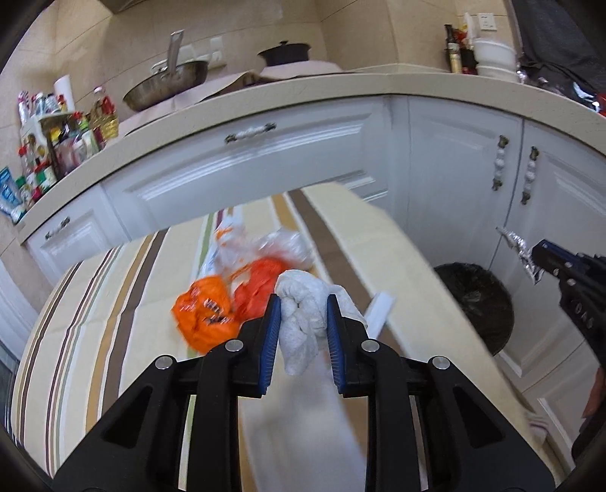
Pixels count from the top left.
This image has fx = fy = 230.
From the camera's viewpoint, is the spot at pixel (228, 175) closer in than the spot at pixel (375, 313)? Format: JSON
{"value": false}
Find the distance between the spot at pixel (160, 161) and the camera. (Unit: m) Format: JSON
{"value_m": 0.433}
How far back from the lens is the spot at pixel (500, 290) in m? Format: JSON
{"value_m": 0.409}
The spot at pixel (428, 147) is how far from the camera in m? Format: JSON
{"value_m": 0.521}
Is the spot at pixel (323, 213) nearer the camera than the spot at pixel (119, 340), or is it the reverse? Format: JSON
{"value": "spot at pixel (119, 340)"}
From the spot at pixel (323, 213), how far is the spot at pixel (375, 313) in m? Format: JSON
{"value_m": 0.199}
